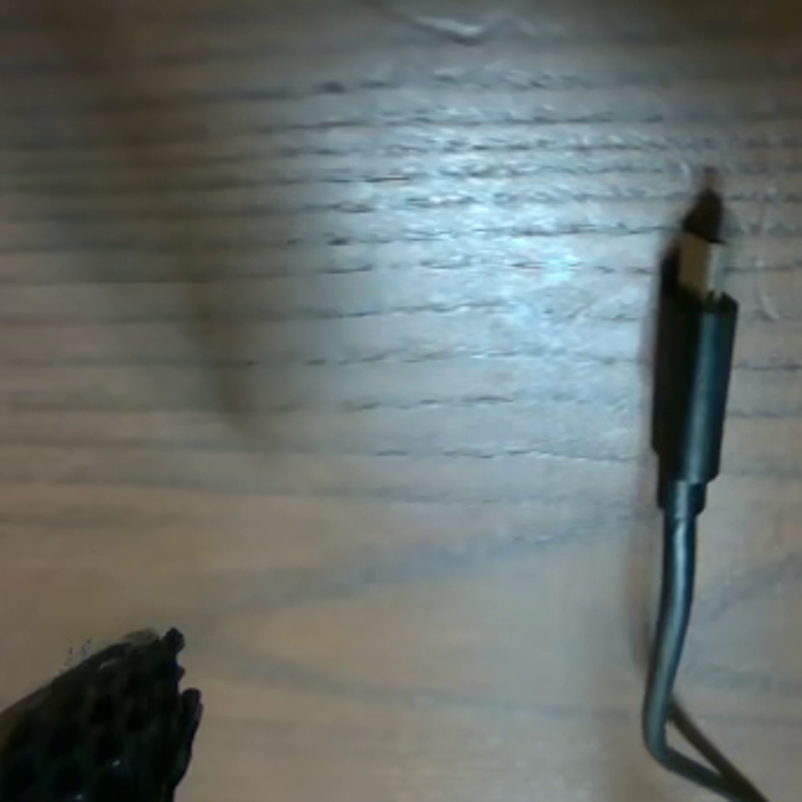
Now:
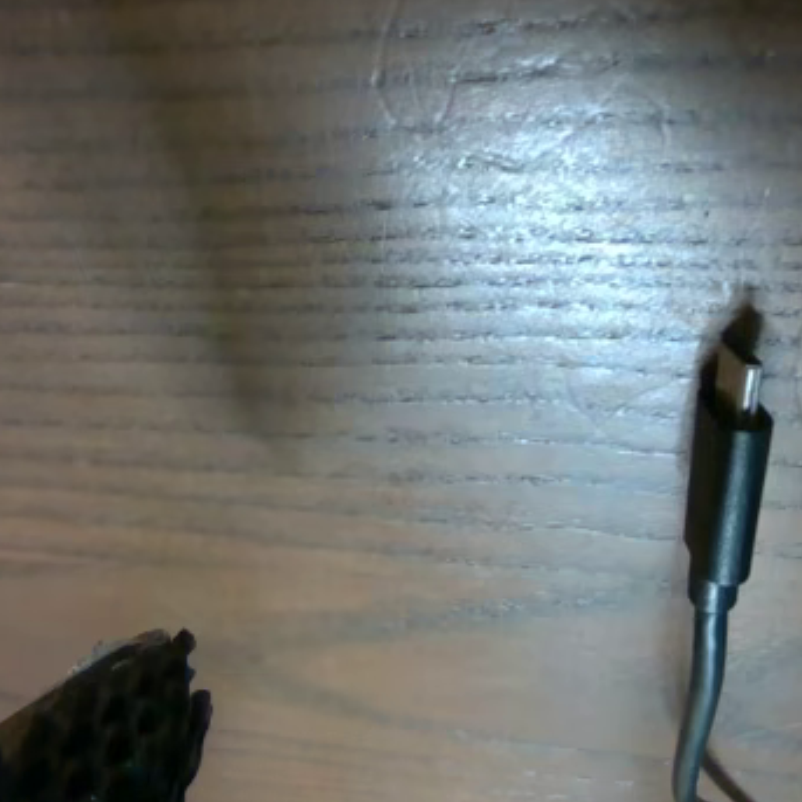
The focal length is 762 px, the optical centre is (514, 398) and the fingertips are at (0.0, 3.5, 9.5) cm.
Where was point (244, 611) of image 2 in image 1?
[191, 574]
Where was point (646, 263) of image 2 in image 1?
[605, 145]
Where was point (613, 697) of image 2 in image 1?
[578, 646]
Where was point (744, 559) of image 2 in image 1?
[713, 453]
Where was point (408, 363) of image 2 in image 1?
[361, 271]
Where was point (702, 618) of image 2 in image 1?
[671, 526]
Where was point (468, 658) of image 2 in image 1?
[428, 611]
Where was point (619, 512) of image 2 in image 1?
[581, 431]
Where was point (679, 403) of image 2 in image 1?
[640, 303]
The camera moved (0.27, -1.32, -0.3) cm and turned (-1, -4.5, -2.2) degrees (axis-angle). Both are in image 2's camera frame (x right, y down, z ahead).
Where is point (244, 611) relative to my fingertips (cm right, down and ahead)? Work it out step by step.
In image 1: (191, 574)
Lens distortion: small
Corrected for the turn = (191, 574) rotated by (1, 4.5, 2.2) degrees = (255, 544)
Parallax in y = 544 - 611 = -67 px
Pixels from centre = 544 - 398 = 146 px
Depth = (focal length * move down - pixels from centre * move ahead) / parallax = (762 * (-1.32) - 146 * (-0.3)) / (-67) = (-1005.84 - (-43.8)) / (-67) = -962.04 / (-67) = 14.4 cm
Right of the camera = (x - centre x) * depth / focal length = (244 - 514) * 14.4 / 762 = -5.1 cm
Down from the camera = (y - centre y) * depth / focal length = (611 - 398) * 14.4 / 762 = 4.0 cm
From the fingertips = (right, down, depth) - fingertips = (-5.1, 4.0, 14.4) - (0.0, 3.5, 9.5) = (-5.1, 0.5, 4.9) cm
Would closing now pinch that exact spot? no
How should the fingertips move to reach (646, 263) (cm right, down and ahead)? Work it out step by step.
In image 1: (605, 145)
Lens distortion: small
Corrected for the turn = (605, 145) rotated by (1, 4.5, 2.2) degrees = (677, 132)
Parallax in y = 132 - 263 = -131 px
Pixels from centre = 132 - 398 = -266 px
Depth = (focal length * move down - pixels from centre * move ahead) / parallax = (762 * (-1.32) - (-266) * (-0.3)) / (-131) = (-1005.84 - 79.8) / (-131) = -1085.64 / (-131) = 8.3 cm
Right of the camera = (x - centre x) * depth / focal length = (646 - 514) * 8.3 / 762 = 1.4 cm
Down from the camera = (y - centre y) * depth / focal length = (263 - 398) * 8.3 / 762 = -1.5 cm
From the fingertips = (right, down, depth) - fingertips = (1.4, -1.5, 8.3) - (0.0, 3.5, 9.5) = (1.4, -5.0, -1.2) cm
Would closing now pinch that exact spot? no
